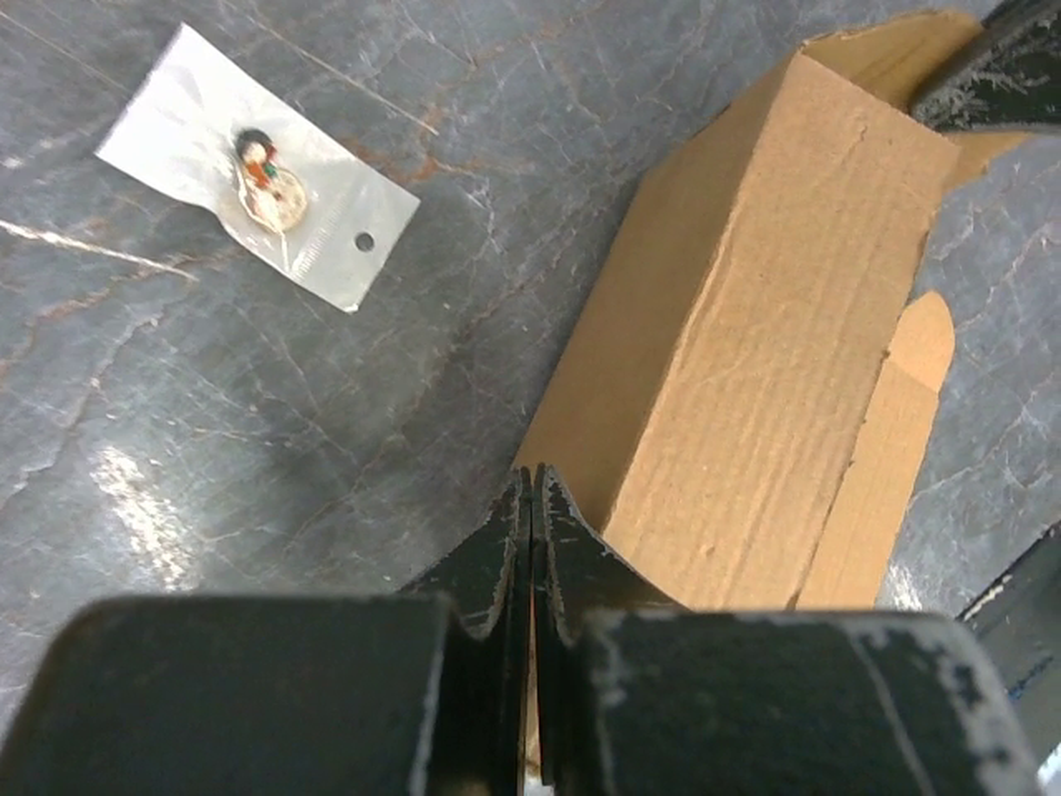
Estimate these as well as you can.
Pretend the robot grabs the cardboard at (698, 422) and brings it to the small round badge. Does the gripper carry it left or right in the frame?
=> left
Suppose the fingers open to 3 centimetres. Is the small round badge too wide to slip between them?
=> no
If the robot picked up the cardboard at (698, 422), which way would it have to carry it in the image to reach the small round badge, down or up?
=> up
